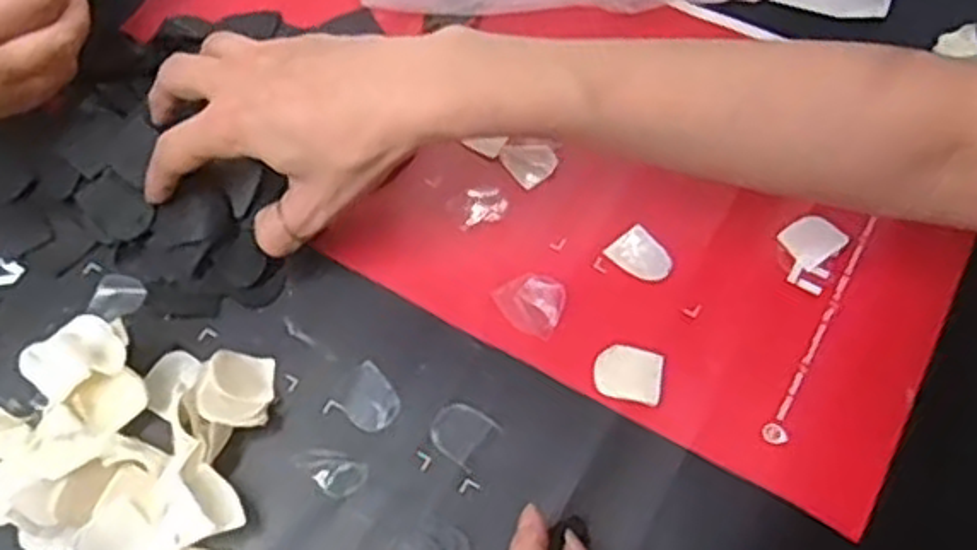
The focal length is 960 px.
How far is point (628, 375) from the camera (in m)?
0.428
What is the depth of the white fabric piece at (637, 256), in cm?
46.2
